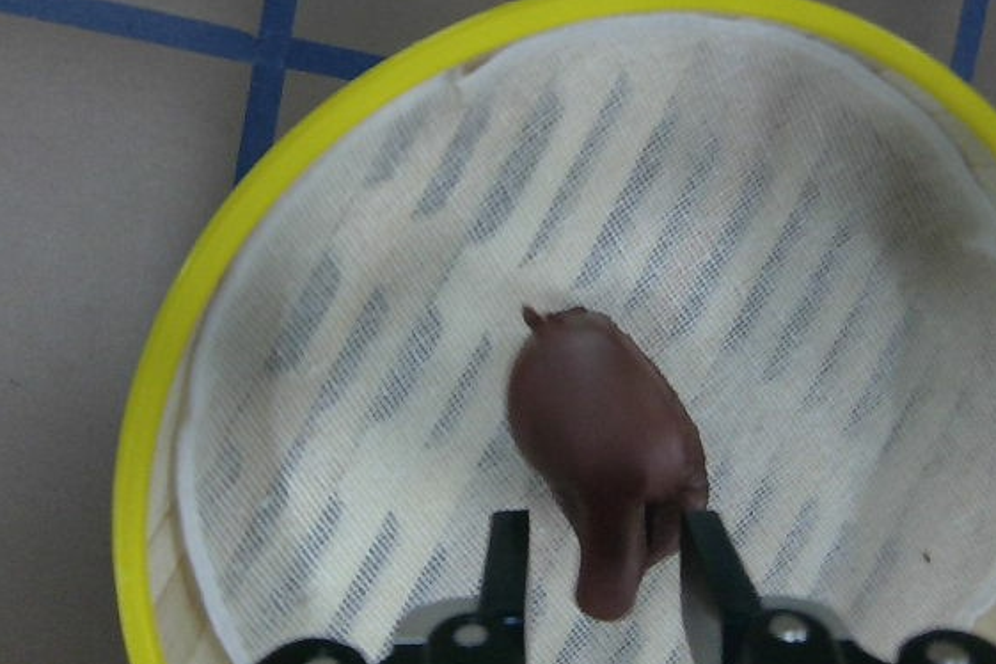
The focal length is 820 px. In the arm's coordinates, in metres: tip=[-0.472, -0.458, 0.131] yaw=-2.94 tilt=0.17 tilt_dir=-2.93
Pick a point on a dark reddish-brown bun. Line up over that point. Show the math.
Dark reddish-brown bun: at (600, 435)
Spot straight below the gripper: (590, 536)
Gap right in the picture ≈ 0.002 m
Gap up in the picture ≈ 0.022 m
Picture right, in the arm's axes = (cos(yaw), sin(yaw)) = (cos(-2.94), sin(-2.94)) = (-0.980, -0.200)
Picture up, in the arm's axes = (-sin(yaw), cos(yaw)) = (0.200, -0.980)
Move = gap right · picture right + gap up · picture up = 0.002 · (-0.980, -0.200) + 0.022 · (0.200, -0.980) = (0.002, -0.022) m
Target = tip + move = (-0.472, -0.458) + (0.002, -0.022) = (-0.470, -0.480) m
Distance to move = √(0.002² + (-0.022)²) = 0.022 m
Lined up to begin with (within 0.02 m)? 0.022 ≥ 0.02, so no
